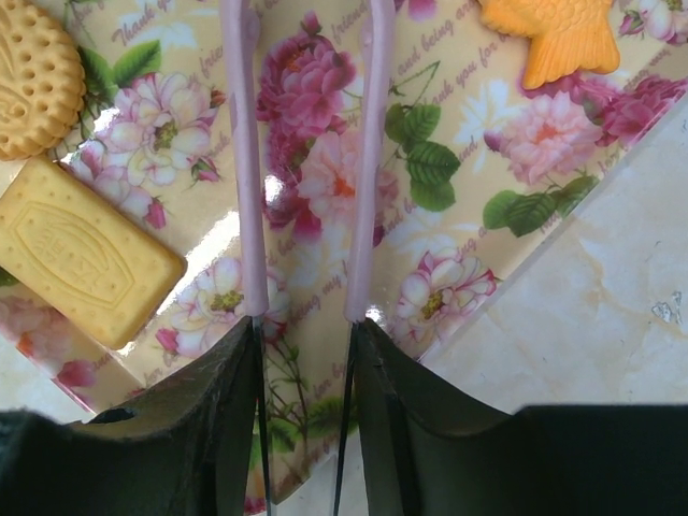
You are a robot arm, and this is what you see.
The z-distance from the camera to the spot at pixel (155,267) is 138 mm.
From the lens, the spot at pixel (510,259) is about 146 mm away.
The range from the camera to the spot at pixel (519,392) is 164 mm.
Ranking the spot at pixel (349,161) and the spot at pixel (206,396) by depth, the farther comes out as the spot at pixel (349,161).
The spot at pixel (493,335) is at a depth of 163 mm.
